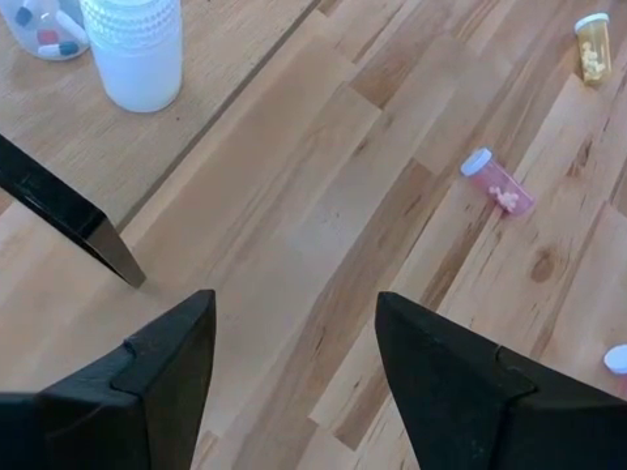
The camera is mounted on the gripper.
how much do we shift the wrist sideways to center the fingers on the pink bottle located at (481,169)
Measure in millimeters. Answer in JSON. Count right as positive.
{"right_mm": 182}
Which horizontal and vertical shift centers the end effector on the white bottle located at (133,26) in millimeters? Answer in JSON. Count right and up as positive.
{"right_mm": -52, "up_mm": 73}
